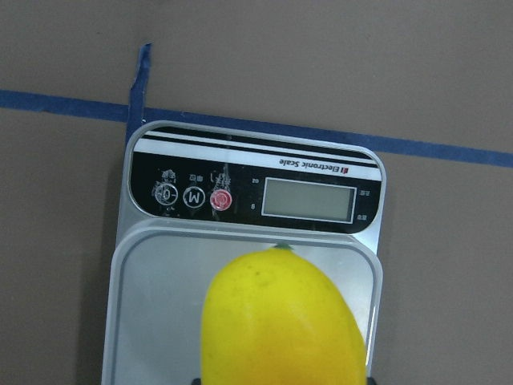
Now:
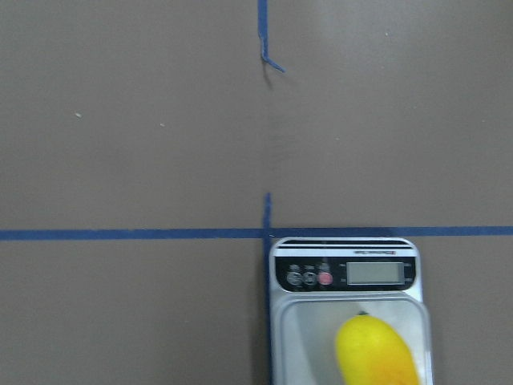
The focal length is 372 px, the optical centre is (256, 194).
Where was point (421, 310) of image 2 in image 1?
[373, 268]
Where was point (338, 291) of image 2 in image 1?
[241, 224]
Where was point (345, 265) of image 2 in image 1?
[260, 181]
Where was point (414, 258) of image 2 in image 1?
[378, 184]
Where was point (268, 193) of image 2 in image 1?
[147, 45]
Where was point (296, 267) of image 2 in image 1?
[173, 175]
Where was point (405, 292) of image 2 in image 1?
[354, 236]
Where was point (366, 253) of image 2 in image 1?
[300, 165]
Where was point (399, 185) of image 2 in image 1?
[373, 65]
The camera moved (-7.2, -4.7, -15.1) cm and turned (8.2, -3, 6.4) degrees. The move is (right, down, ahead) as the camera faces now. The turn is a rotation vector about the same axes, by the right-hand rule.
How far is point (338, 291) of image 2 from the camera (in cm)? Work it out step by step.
Same point in image 1: (241, 224)
Lens distortion: small
With the camera's turn undone = (241, 224) rotated by (-8.2, 3, -6.4) degrees = (267, 279)
Parallax in x = 267 − 338 = -71 px
Pixels from centre = 267 − 256 = 11 px
Depth = (focal length × move right − pixels from centre × move ahead) ÷ parallax = (372 × (-7.2) − 11 × (-15.1)) ÷ (-71) = (-2678.4 − (-166.1)) ÷ (-71) = -2512.3 ÷ (-71) = 35.4 cm
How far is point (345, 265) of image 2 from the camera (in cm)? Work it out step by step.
Same point in image 1: (260, 181)
Lens distortion: small
With the camera's turn undone = (260, 181) rotated by (-8.2, 3, -6.4) degrees = (281, 233)
Parallax in x = 281 − 345 = -64 px
Pixels from centre = 281 − 256 = 25 px
Depth = (focal length × move right − pixels from centre × move ahead) ÷ parallax = (372 × (-7.2) − 25 × (-15.1)) ÷ (-64) = (-2678.4 − (-377.5)) ÷ (-64) = -2300.9 ÷ (-64) = 36.0 cm
